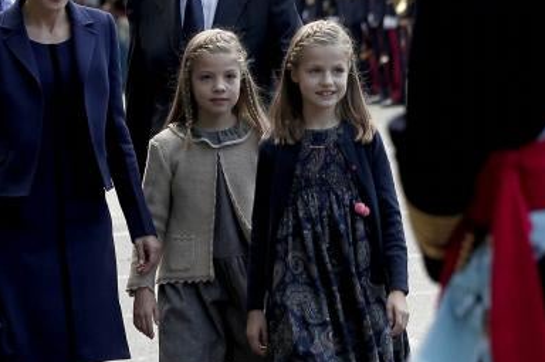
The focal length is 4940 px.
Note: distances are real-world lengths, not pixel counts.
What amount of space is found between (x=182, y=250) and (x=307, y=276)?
85cm

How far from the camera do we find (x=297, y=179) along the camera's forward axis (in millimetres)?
13867

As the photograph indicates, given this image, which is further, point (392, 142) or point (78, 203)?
point (78, 203)

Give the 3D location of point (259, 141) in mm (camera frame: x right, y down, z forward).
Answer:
(-40, -119, 14735)

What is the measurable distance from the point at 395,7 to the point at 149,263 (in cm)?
4578

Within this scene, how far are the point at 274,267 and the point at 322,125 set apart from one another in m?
0.44

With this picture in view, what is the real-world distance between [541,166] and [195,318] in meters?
5.95

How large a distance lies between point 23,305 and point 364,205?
3.32ft

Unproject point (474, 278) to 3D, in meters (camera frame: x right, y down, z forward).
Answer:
(0.36, 0.17, 8.74)

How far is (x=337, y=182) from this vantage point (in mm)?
13883

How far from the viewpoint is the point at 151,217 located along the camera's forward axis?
563 inches

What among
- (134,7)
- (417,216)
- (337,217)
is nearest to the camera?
(417,216)

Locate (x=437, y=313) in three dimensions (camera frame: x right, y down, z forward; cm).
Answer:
(30, 24, 887)

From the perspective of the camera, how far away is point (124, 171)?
1428 centimetres

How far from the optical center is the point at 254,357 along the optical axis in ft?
47.1

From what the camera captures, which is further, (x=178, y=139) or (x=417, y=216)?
(x=178, y=139)

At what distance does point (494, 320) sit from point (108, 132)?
590 centimetres

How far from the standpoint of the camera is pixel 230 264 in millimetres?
14585

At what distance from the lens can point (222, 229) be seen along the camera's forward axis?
14648 mm

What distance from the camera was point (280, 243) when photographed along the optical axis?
45.5 feet

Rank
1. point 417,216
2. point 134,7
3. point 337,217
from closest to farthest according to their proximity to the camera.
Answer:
point 417,216 < point 337,217 < point 134,7

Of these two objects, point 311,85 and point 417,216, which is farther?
point 311,85

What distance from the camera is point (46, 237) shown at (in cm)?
1398
